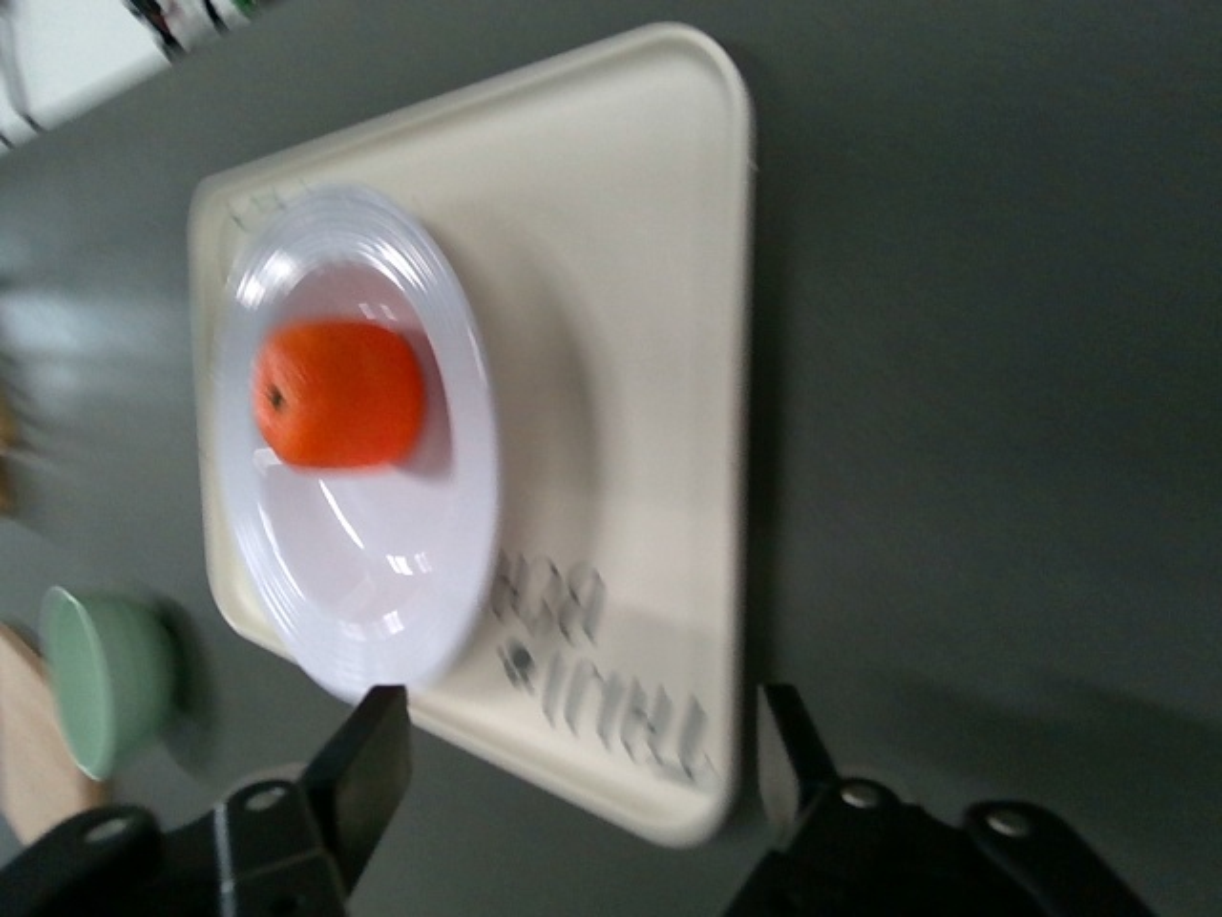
In the picture, is moving to the plate at (367, 562) from the centre a move away from or towards the left edge?
Answer: Towards.
Say someone nudges the plate at (367, 562) straight away from the middle of the picture. Would it slide right or left?
Answer: Left.
From the point of view of a person staring straight into this camera, is the wooden cutting board at (44, 788) toward their left or right?
Answer: Right.
